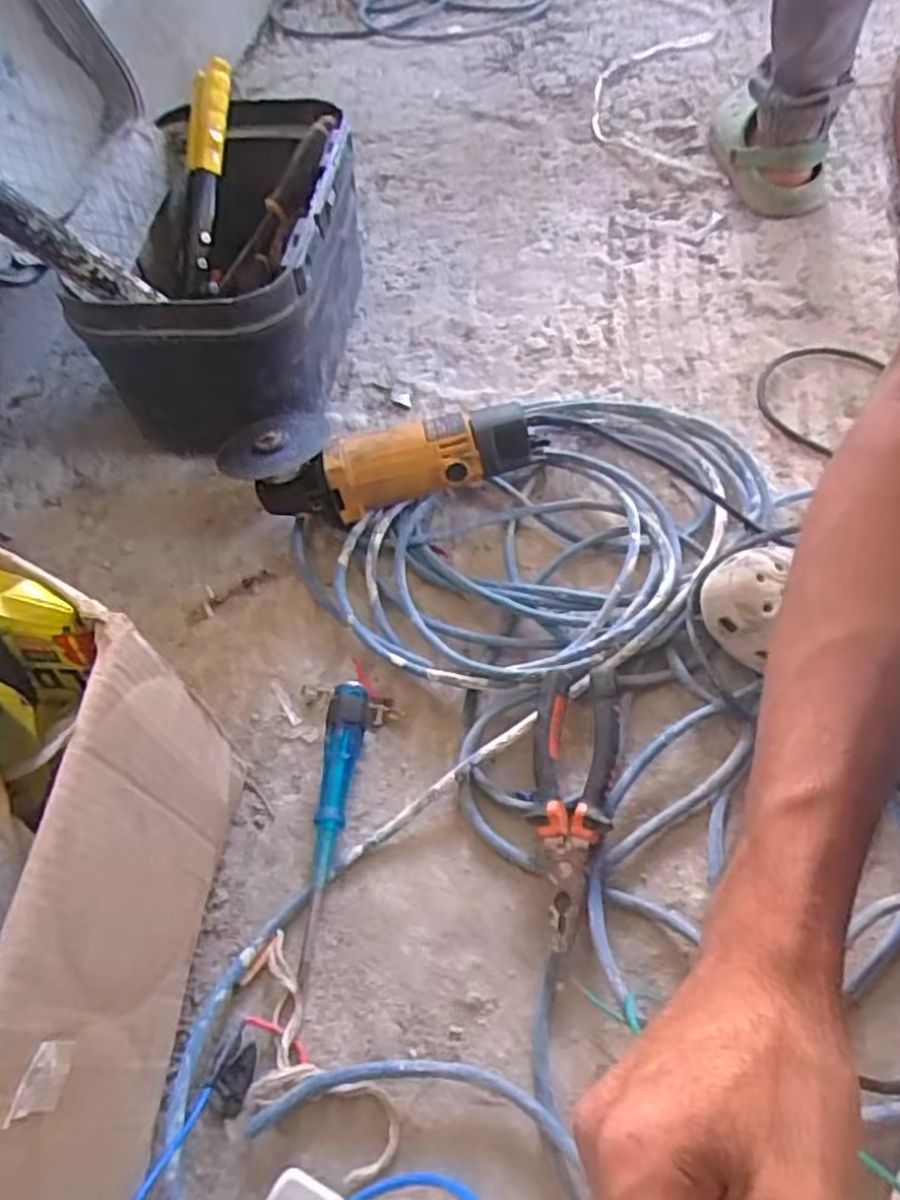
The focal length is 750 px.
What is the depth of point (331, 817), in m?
0.507
